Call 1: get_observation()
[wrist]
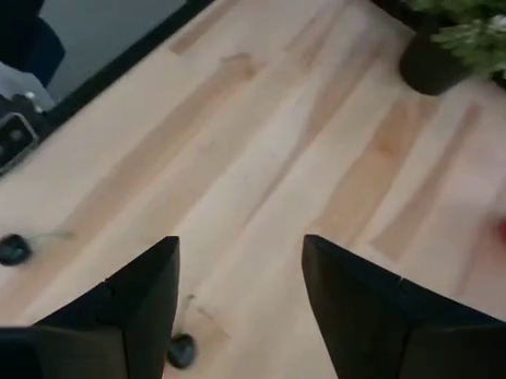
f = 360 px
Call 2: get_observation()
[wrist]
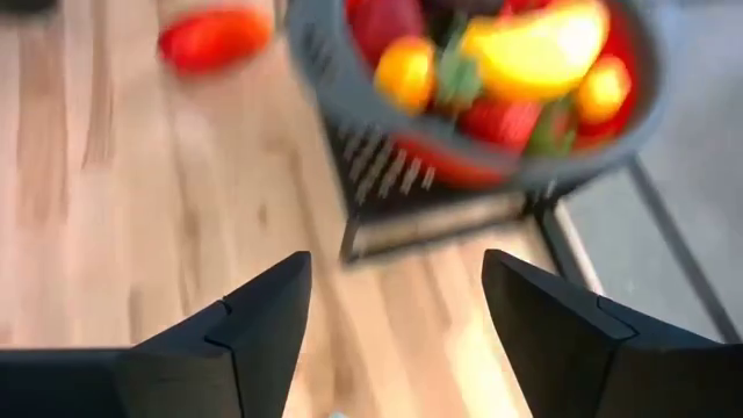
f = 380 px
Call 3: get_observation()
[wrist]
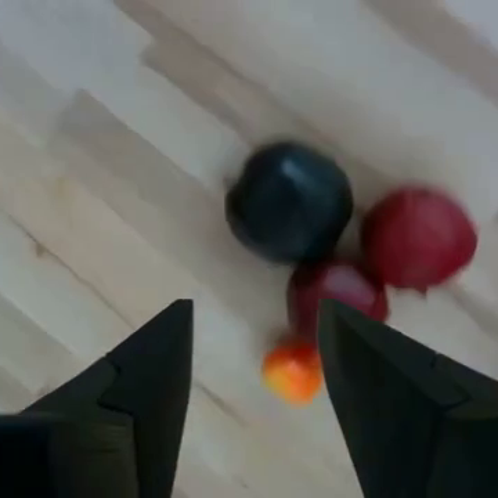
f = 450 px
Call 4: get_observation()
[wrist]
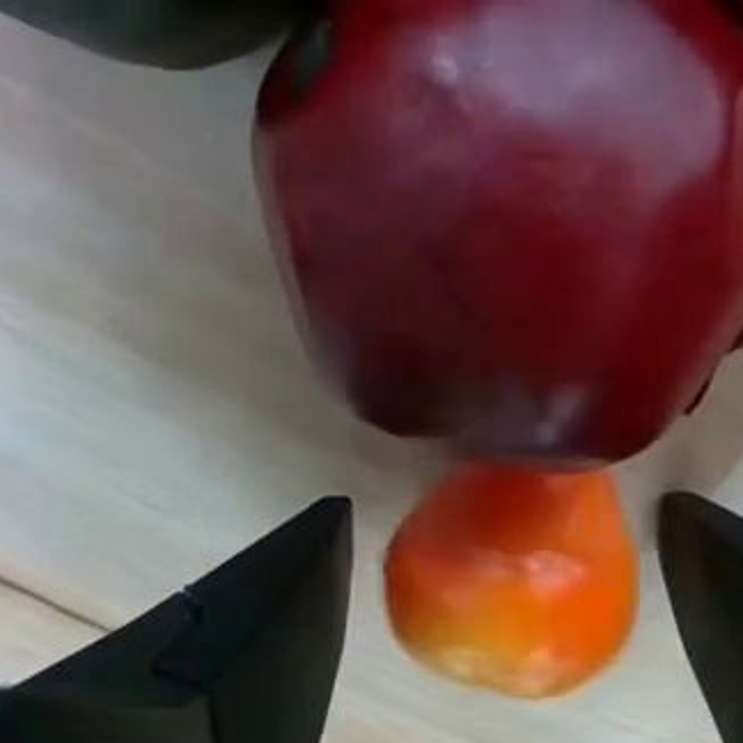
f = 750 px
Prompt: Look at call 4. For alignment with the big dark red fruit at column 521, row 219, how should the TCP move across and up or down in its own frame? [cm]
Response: 0.6 cm left, 5.0 cm up

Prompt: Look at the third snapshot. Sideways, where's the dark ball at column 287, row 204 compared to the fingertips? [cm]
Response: 1.7 cm right

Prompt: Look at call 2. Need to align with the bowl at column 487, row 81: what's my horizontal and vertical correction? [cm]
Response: 4.8 cm right, 4.9 cm up

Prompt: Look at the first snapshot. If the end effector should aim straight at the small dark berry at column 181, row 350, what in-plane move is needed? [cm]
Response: 3.3 cm left, 13.5 cm down

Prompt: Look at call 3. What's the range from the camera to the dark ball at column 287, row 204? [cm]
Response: 18.9 cm

